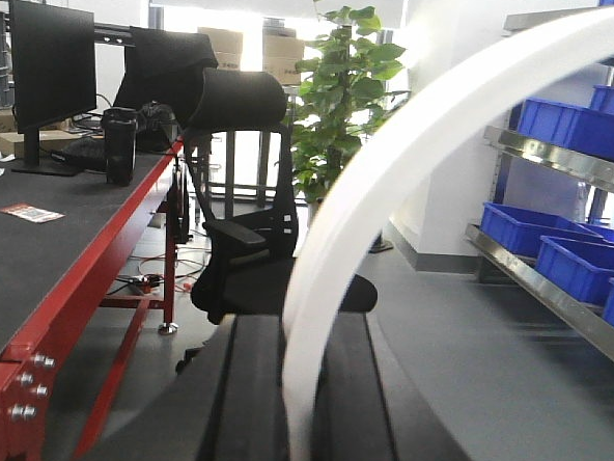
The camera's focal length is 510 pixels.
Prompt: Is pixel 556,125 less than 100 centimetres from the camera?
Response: No

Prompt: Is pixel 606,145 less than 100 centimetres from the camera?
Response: No

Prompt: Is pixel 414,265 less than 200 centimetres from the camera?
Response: No

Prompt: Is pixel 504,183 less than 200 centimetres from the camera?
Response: No

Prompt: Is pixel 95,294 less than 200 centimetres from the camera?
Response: Yes

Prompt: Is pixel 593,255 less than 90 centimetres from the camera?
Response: No

